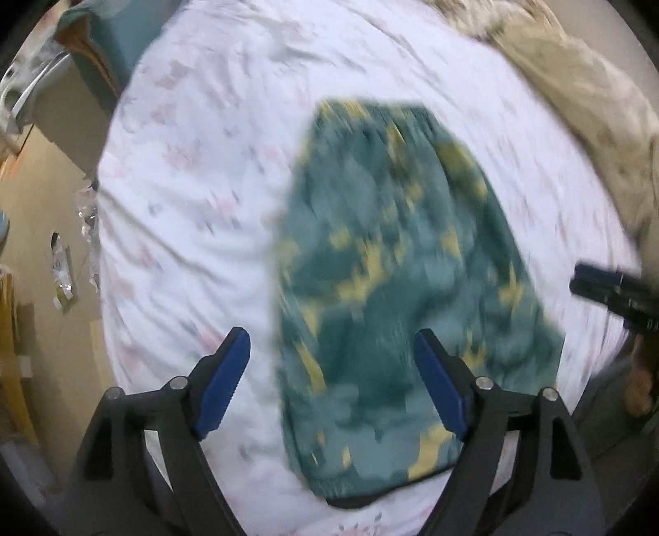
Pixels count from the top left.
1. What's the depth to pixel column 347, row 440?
17.0 cm
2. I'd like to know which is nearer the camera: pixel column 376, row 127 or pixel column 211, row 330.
pixel column 211, row 330
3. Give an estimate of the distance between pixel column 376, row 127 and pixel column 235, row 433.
32.8 cm
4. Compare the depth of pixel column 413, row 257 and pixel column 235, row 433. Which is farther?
pixel column 413, row 257
